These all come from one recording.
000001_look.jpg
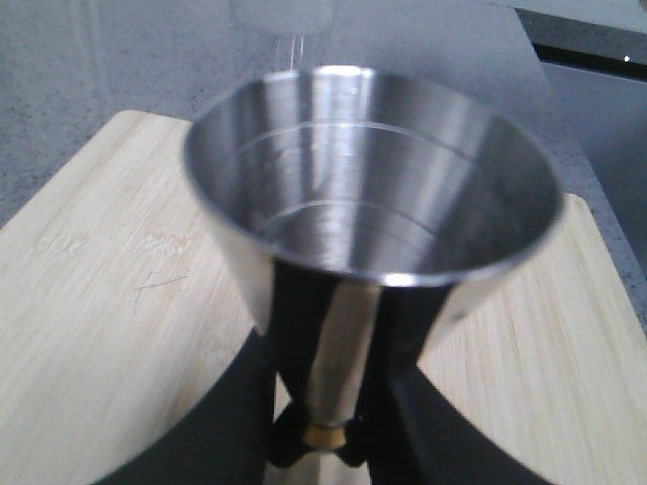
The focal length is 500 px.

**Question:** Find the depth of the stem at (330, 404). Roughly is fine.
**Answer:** 83 mm.

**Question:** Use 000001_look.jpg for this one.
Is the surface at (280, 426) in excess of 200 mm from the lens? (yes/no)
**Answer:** No.

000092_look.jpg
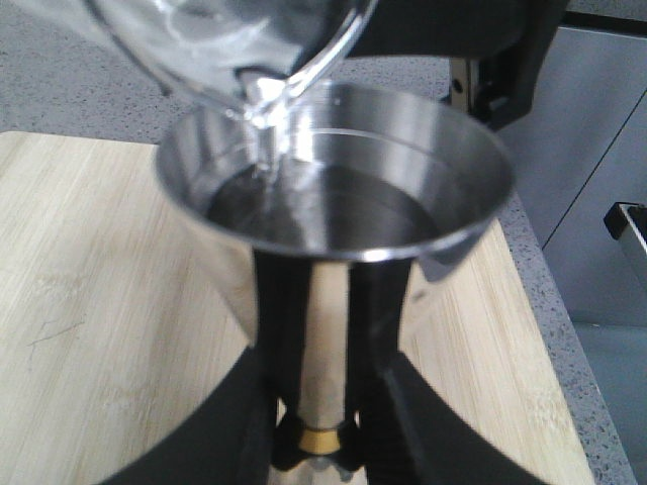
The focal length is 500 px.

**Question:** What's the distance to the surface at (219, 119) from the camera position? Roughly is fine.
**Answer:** 80 mm.

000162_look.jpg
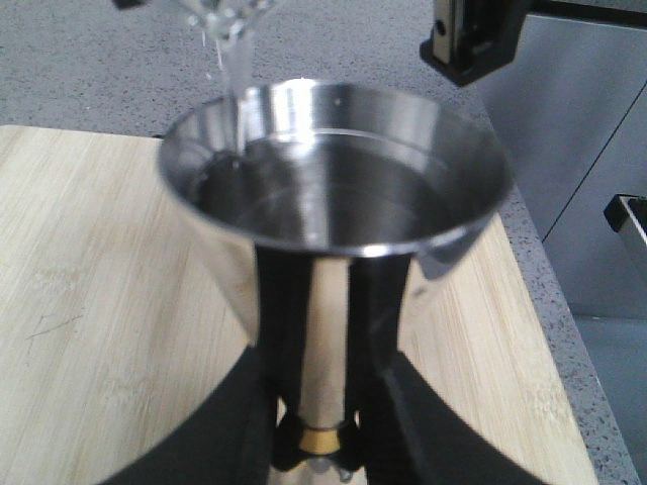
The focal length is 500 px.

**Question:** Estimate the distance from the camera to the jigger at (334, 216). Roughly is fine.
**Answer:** 109 mm.

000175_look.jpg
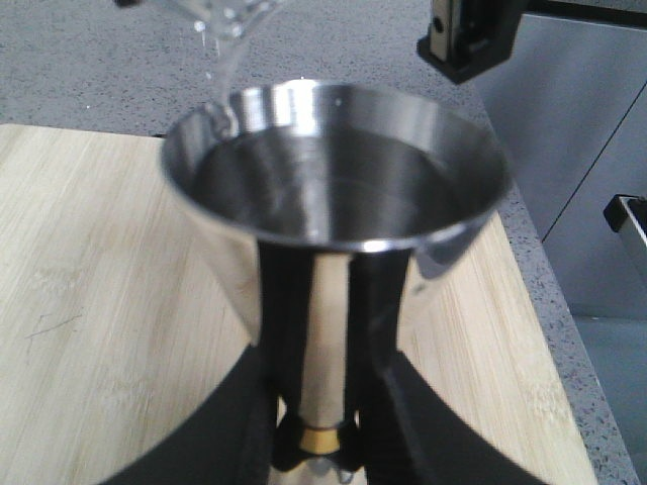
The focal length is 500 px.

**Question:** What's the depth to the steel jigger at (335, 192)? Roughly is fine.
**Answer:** 108 mm.

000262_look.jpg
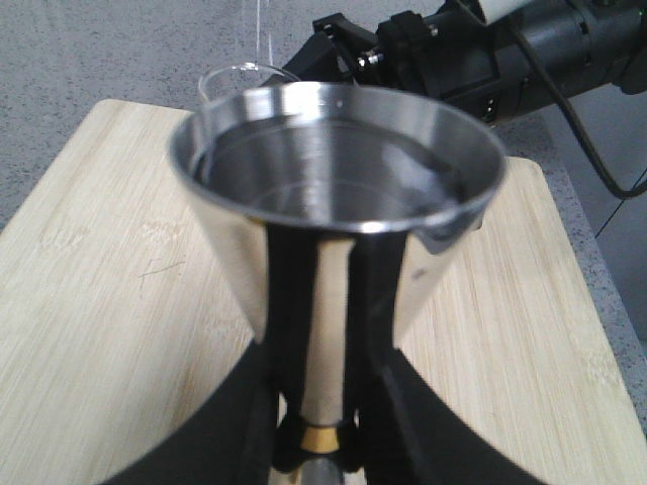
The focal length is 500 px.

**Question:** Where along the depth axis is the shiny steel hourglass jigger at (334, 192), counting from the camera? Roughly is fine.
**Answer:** 104 mm.

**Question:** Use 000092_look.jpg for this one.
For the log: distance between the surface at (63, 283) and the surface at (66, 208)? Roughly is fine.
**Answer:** 46 mm.

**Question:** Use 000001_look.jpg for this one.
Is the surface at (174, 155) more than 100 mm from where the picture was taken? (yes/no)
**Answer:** Yes.

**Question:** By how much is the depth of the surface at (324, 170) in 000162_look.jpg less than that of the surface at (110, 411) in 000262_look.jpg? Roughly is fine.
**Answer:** 72 mm.

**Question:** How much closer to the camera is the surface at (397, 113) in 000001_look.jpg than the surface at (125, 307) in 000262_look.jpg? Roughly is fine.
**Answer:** 115 mm.

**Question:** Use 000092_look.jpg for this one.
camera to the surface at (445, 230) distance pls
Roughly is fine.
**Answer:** 101 mm.

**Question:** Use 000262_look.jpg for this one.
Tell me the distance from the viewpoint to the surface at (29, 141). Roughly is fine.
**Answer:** 297 mm.

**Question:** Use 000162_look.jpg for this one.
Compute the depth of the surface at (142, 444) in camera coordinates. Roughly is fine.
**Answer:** 169 mm.

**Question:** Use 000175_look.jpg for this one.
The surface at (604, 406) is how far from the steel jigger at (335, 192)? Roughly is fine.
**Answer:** 187 mm.

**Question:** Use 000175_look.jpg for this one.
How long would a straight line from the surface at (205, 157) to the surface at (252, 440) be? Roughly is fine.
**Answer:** 45 mm.

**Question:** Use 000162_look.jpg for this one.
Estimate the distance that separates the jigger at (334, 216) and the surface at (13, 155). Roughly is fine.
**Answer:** 223 mm.

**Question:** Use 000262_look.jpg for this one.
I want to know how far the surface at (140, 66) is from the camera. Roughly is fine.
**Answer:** 372 mm.

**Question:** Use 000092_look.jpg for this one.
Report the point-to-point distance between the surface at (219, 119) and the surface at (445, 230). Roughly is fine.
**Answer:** 50 mm.

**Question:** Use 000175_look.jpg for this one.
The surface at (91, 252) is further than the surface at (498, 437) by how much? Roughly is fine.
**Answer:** 35 mm.

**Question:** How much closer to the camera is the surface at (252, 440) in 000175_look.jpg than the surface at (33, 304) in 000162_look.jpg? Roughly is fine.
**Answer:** 127 mm.

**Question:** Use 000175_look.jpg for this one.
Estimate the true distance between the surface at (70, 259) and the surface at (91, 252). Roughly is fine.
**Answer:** 9 mm.

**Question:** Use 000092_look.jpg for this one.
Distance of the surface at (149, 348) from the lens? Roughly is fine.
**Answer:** 195 mm.

